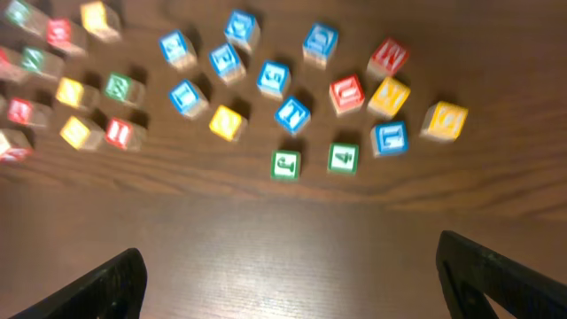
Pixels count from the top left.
The wooden cube at column 83, row 134 to the yellow cube at column 388, row 98, how far? Round it. Reply in plain English.
Answer: Best guess: 14 inches.
width check, the yellow cube at column 388, row 98 vs 0.6 inches: is it wider
Answer: yep
which one closer to camera, the yellow cube at column 388, row 98 or the wooden cube at column 83, row 134? Reply in plain English.
Answer: The yellow cube is nearer the lens.
